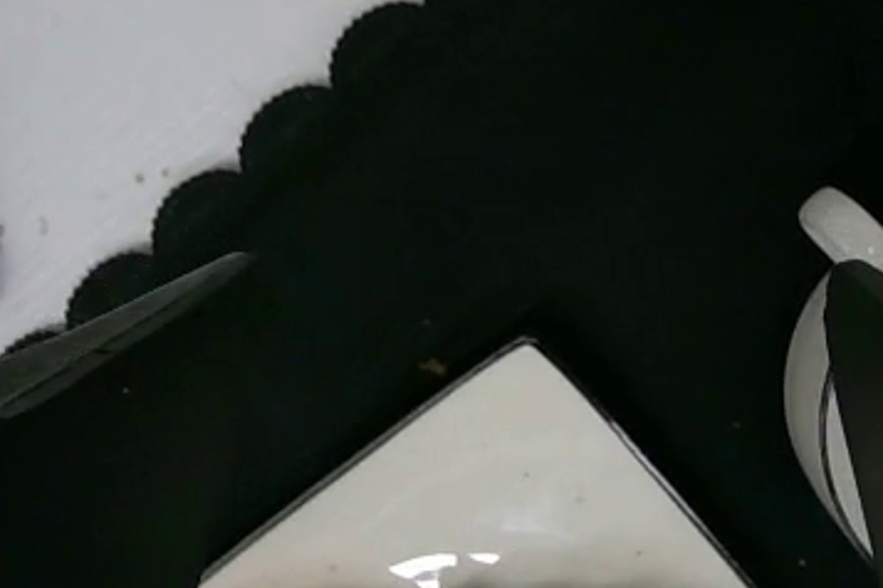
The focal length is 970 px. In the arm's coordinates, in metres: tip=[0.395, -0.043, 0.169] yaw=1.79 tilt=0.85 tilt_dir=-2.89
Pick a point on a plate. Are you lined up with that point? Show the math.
Plate: pixel (505, 505)
Where the gripper would land if it went straight down: (586, 213)
Offset right in the picture ≈ -0.023 m
Offset up in the picture ≈ -0.085 m
Picture right, in the arm's axes = (cos(yaw), sin(yaw)) = (cos(1.79), sin(1.79)) = (-0.217, 0.976)
Picture up, in the arm's axes = (-sin(yaw), cos(yaw)) = (-0.976, -0.217)
Move = offset right × picture right + offset up × picture up = -0.023 × (-0.217, 0.976) + (-0.085) × (-0.976, -0.217) = (0.088, -0.004) m
New position = tip + move = (0.395, -0.043) + (0.088, -0.004) = (0.483, -0.047) m
Distance to move = √(0.088² + (-0.004)²) = 0.088 m
Lined up (within 0.02 m)? 0.088 ≥ 0.02, so no
